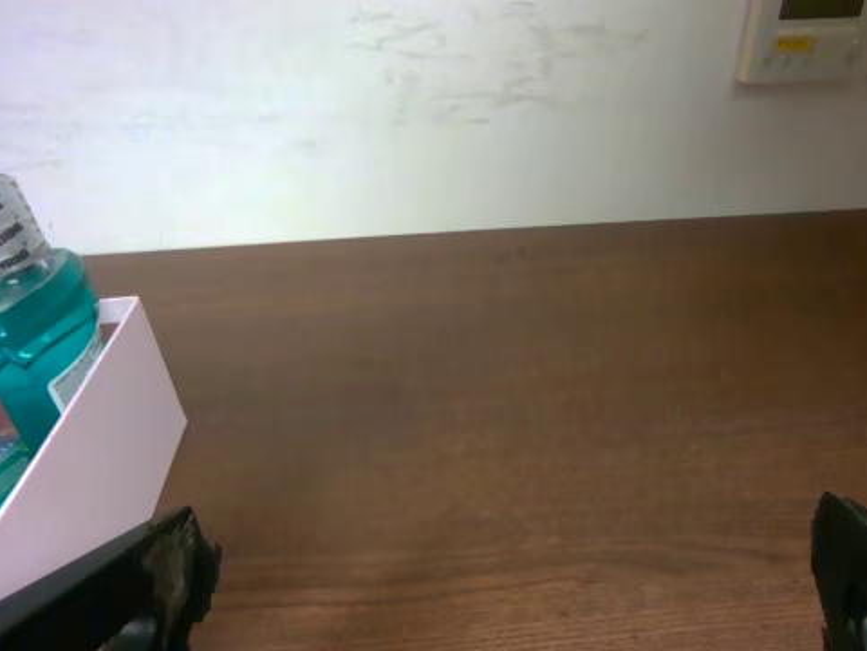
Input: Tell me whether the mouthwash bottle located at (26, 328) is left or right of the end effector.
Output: left
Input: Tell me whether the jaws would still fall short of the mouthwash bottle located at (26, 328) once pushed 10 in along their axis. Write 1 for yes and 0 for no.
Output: 0
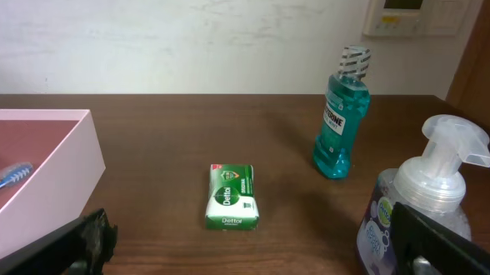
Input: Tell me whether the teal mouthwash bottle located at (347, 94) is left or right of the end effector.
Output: right
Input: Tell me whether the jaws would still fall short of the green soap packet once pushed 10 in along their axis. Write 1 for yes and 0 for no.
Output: 0
